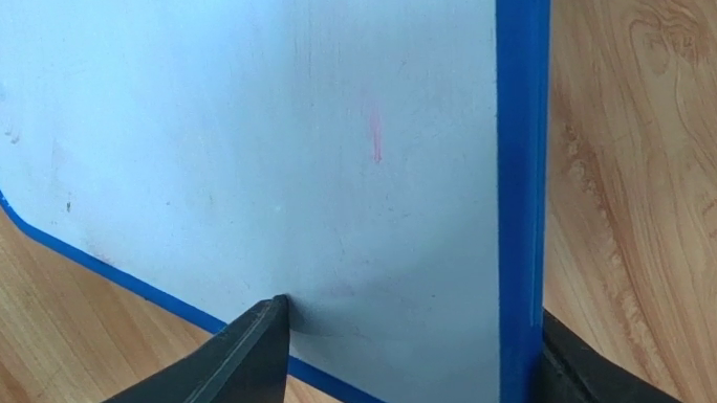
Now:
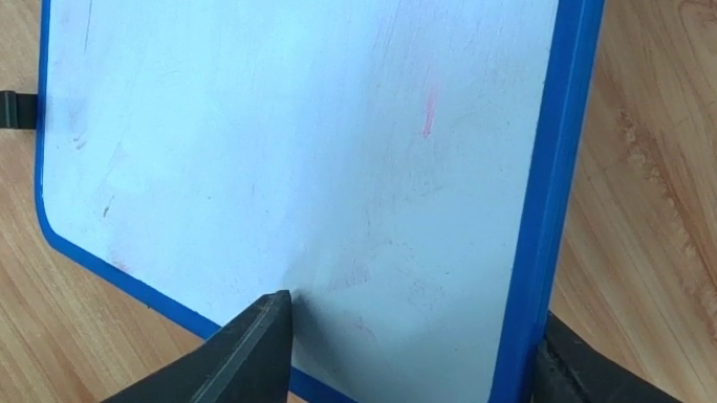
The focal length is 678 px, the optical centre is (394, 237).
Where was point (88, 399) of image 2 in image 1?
[15, 387]
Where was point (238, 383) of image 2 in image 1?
on the gripper
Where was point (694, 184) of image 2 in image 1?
[626, 198]
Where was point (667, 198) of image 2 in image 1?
[600, 209]
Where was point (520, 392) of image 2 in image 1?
on the gripper
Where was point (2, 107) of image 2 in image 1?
out of view
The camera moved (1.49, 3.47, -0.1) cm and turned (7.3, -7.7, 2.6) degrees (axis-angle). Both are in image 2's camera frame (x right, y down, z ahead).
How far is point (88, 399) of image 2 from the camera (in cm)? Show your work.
Same point in image 1: (15, 387)
Lens distortion: small
With the camera's turn undone = (15, 387) rotated by (-7.3, 7.7, -2.6) degrees = (124, 483)
Shift in y = 483 − 399 = 84 px
Pixels from centre = 483 − 237 = 246 px
Depth = (focal length × move down − pixels from centre × move ahead) / shift = (678 × 3.47 − 246 × (-0.1)) / 84 = (2352.66 − (-24.6)) / 84 = 2377.26 / 84 = 28.3 cm
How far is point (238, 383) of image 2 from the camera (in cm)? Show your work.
Same point in image 1: it moves with the camera, so can't triangulate
Depth by eye ≈ 10.2 cm
